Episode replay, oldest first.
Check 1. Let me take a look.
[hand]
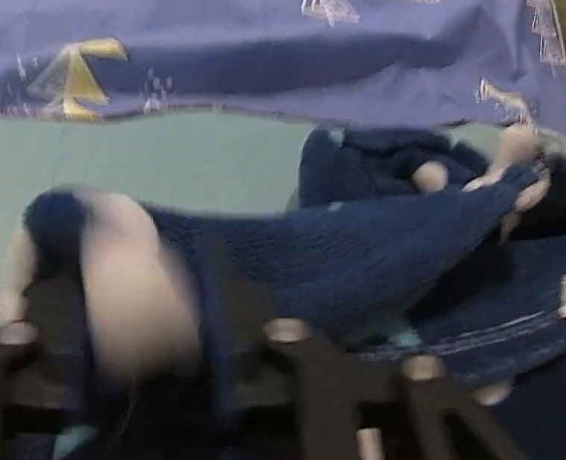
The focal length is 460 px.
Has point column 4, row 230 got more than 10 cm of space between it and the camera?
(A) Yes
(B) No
A
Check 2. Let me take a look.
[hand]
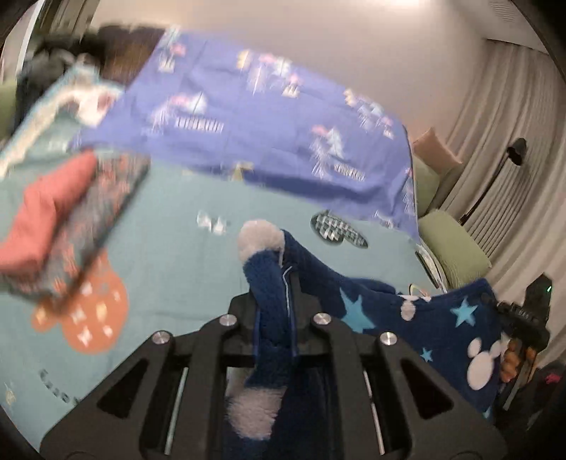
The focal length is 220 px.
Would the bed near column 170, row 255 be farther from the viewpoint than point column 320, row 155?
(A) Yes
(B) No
B
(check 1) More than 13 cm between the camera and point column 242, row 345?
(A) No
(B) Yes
A
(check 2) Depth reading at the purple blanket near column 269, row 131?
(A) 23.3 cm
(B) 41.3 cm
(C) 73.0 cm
C
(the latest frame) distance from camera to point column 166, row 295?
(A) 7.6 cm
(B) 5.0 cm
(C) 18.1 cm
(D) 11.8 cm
C
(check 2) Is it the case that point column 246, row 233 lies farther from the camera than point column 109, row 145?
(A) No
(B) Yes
A
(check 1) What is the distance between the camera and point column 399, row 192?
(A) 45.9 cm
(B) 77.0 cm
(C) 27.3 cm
C
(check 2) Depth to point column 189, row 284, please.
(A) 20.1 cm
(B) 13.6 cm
A
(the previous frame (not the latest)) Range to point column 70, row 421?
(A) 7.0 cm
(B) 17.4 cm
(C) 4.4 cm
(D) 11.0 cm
A
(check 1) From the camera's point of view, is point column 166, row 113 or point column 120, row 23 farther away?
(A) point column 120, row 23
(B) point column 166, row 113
A
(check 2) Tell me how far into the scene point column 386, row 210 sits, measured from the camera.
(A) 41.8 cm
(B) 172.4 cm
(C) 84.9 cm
C
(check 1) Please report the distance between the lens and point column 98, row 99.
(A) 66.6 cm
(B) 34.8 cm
B
